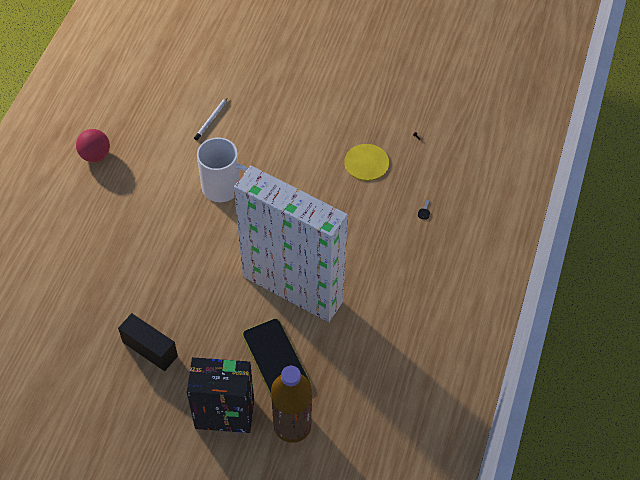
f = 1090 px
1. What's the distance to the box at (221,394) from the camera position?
1.75 m
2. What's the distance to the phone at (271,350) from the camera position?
1.96 m
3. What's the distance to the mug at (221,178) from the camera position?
2.07 m
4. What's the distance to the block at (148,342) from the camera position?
1.91 m
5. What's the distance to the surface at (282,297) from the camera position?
2.02 m
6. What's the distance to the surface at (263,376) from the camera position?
1.93 m
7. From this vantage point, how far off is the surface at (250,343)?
1.96 m
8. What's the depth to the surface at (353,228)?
2.11 m
